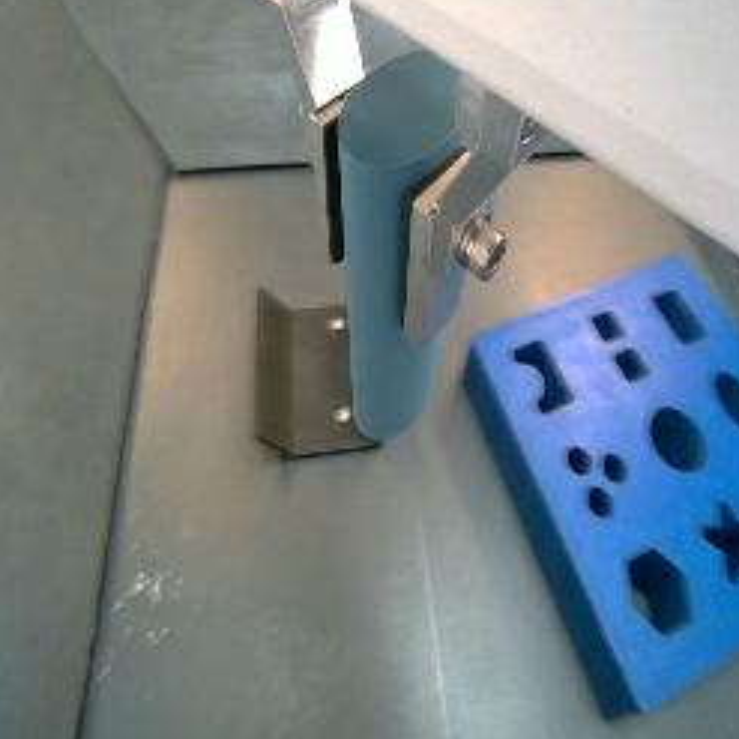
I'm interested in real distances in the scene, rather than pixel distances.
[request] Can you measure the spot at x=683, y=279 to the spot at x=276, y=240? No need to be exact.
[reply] I'd say 0.40m.
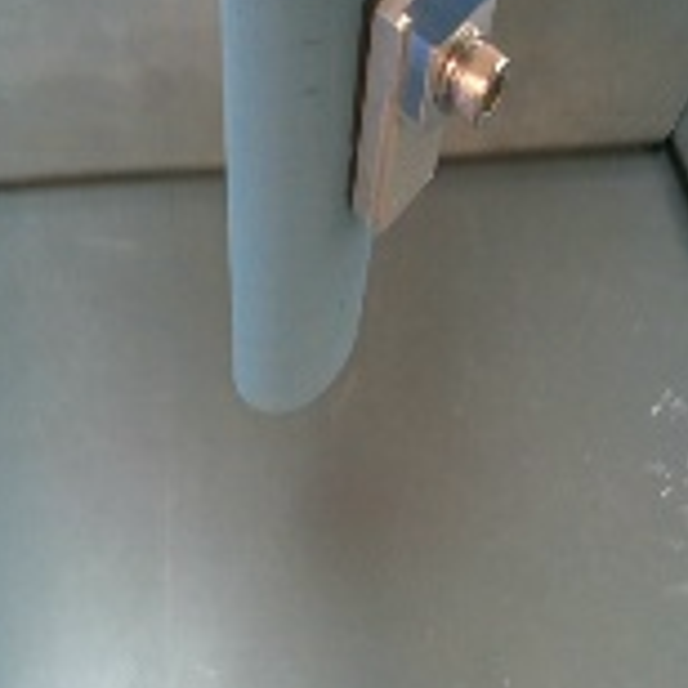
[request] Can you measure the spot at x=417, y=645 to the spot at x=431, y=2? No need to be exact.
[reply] I'd say 0.19m.
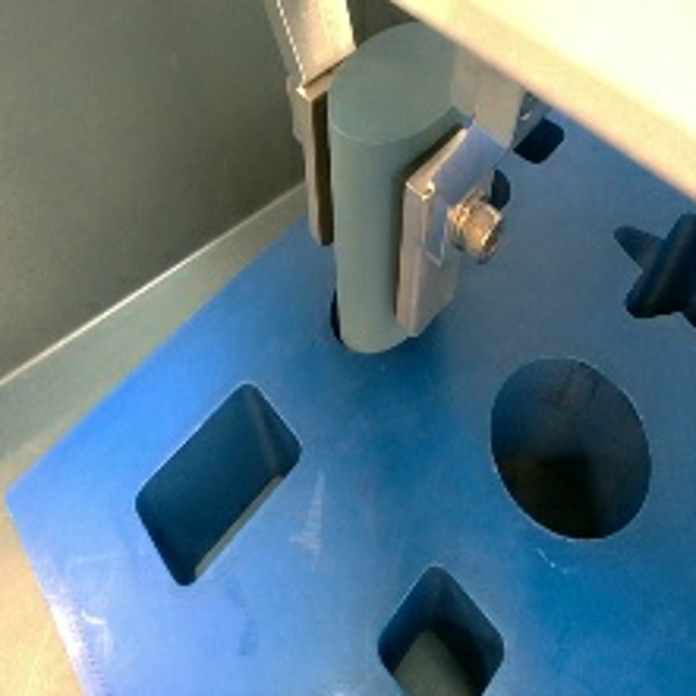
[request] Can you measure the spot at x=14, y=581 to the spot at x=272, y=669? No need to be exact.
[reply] I'd say 0.13m.
